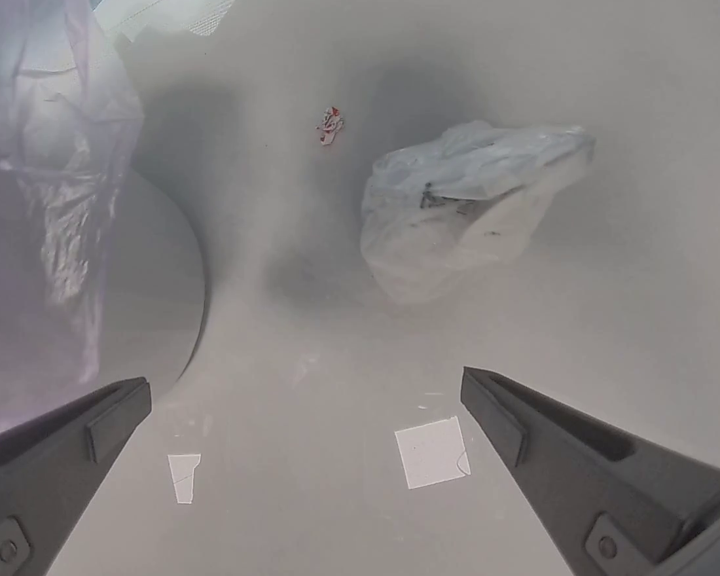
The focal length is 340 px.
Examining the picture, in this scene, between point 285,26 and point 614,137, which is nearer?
point 614,137

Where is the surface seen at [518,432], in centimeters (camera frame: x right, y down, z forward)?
(3.8, 3.5, 7.8)

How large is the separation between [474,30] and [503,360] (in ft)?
0.80

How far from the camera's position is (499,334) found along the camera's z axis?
0.635ft

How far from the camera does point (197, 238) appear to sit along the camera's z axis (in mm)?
225

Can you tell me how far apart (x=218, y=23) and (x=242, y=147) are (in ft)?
0.55

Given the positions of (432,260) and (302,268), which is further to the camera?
(302,268)

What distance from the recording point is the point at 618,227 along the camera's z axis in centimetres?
18.9

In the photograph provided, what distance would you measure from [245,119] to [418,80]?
0.451 ft

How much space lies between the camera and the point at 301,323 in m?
0.21

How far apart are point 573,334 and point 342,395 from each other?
13.9 centimetres

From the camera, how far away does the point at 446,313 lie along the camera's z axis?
0.652 feet

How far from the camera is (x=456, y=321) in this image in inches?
7.77

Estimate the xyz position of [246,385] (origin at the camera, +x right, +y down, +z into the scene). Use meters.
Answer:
(-0.070, 0.064, 0.208)

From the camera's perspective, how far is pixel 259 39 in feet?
0.79

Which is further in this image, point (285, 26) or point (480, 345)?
point (285, 26)

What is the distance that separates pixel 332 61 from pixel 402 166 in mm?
137

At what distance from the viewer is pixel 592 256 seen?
19.0cm

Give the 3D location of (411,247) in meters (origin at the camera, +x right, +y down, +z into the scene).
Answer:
(0.025, -0.019, 0.161)

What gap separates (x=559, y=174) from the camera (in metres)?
0.11

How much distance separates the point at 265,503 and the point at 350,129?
255mm
